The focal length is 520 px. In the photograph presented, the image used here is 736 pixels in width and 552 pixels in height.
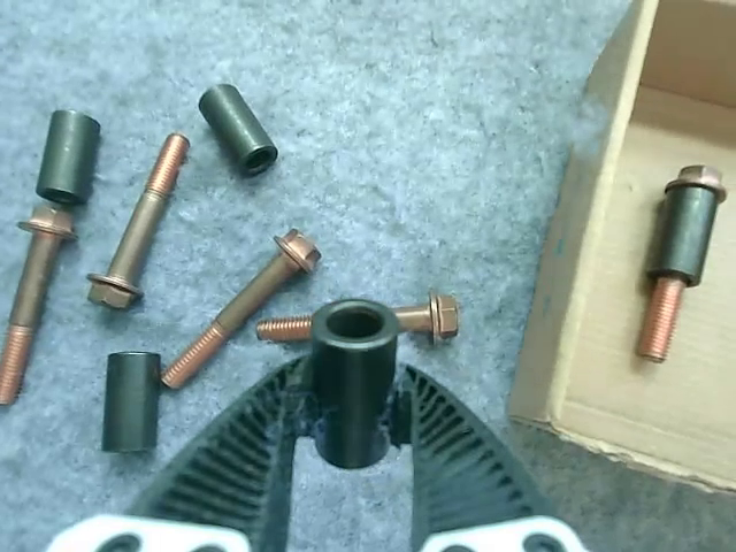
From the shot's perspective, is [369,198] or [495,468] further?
[369,198]

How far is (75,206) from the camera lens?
0.213m

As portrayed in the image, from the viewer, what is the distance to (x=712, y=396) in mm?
191

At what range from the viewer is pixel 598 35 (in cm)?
22.9

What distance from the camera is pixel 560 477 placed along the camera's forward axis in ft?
0.611

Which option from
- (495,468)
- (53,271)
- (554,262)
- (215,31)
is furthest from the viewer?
(215,31)

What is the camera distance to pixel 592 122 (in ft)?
0.619

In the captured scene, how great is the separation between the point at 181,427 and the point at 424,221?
0.122 meters

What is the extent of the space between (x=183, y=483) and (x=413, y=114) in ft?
0.579

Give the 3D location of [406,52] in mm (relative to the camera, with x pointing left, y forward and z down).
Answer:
(-11, 228, -98)

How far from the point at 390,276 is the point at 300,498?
0.088m

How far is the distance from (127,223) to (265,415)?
14.2 centimetres

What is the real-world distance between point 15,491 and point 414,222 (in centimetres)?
17.9

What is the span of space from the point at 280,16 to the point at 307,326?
5.59 inches

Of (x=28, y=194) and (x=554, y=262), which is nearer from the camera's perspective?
(x=554, y=262)

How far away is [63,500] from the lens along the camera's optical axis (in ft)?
0.612

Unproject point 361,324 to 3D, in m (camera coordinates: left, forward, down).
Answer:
(0.004, 0.119, 0.011)

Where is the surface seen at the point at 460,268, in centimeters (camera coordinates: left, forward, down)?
(-3.1, 20.5, -0.3)

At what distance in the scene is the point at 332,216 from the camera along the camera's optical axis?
0.690ft

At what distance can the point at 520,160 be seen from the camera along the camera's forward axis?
21.5cm

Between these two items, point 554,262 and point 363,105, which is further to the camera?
point 363,105

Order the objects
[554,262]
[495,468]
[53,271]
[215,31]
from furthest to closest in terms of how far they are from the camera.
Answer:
[215,31]
[53,271]
[554,262]
[495,468]

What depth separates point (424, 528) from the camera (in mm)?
79
